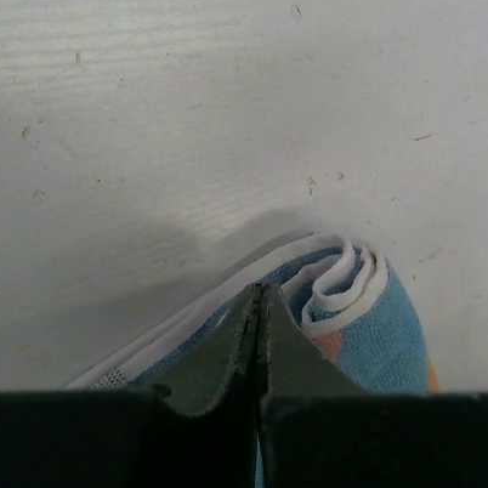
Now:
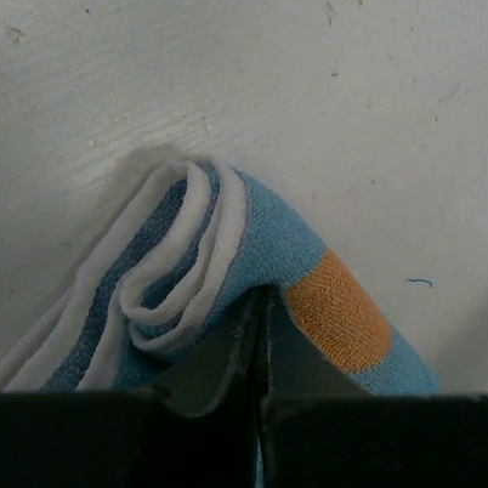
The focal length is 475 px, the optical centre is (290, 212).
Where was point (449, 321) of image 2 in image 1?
hidden
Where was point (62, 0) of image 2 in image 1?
[81, 172]
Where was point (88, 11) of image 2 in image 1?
[99, 180]
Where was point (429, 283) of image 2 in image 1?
hidden
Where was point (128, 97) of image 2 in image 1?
[119, 244]
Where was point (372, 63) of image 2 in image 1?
[349, 226]
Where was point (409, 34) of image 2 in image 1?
[390, 203]
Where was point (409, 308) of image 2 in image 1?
hidden
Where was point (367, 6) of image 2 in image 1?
[348, 179]
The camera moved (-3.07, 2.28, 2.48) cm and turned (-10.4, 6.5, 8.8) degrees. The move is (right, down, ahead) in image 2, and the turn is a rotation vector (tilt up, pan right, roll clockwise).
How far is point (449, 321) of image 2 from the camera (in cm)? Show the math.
In image 1: hidden, so can't triangulate
Depth ≈ 26.0 cm
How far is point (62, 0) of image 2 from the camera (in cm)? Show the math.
In image 1: (81, 172)
Lens distortion: small
Corrected for the turn = (81, 172) rotated by (10.4, -6.5, -8.8) degrees = (-5, 118)
Shift in y = 118 - 0 = 118 px
Pixels from centre = 118 - 212 = -94 px
Depth = (focal length × move down - pixels from centre × move ahead) / shift = (475 × 2.28 - (-94) × 2.48) / 118 = (1083 - (-233.12)) / 118 = 1316.12 / 118 = 11.2 cm
